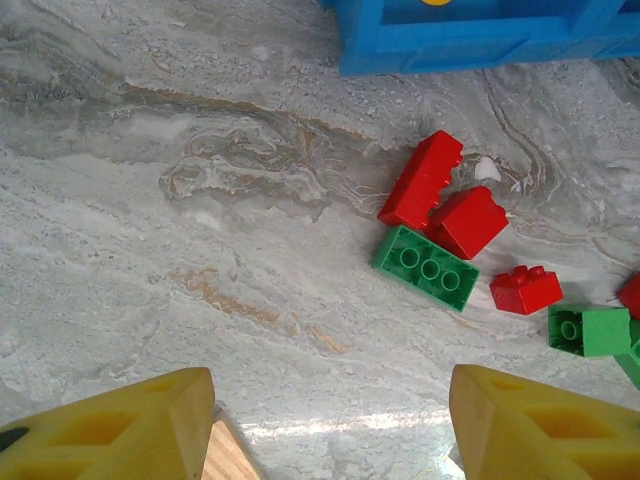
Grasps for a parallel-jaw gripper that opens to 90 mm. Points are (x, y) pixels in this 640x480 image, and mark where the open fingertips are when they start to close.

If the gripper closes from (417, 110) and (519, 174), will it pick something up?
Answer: No

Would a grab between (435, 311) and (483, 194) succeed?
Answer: Yes

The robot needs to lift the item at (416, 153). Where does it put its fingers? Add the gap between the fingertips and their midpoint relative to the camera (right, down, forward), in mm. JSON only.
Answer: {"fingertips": [[377, 190], [485, 252]], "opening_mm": 90, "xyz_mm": [74, -13, 269]}

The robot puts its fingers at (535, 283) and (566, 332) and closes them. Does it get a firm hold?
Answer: No

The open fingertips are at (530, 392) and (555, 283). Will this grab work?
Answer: No

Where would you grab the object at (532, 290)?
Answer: [[504, 343], [532, 235]]

